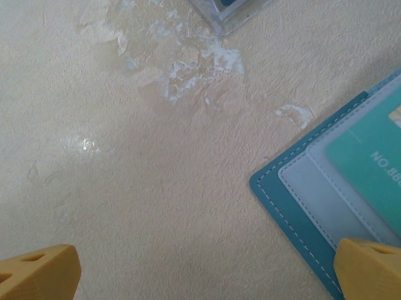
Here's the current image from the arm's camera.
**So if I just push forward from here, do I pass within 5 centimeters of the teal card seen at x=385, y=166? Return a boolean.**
false

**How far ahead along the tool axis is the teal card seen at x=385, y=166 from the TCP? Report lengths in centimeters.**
0.9 centimeters

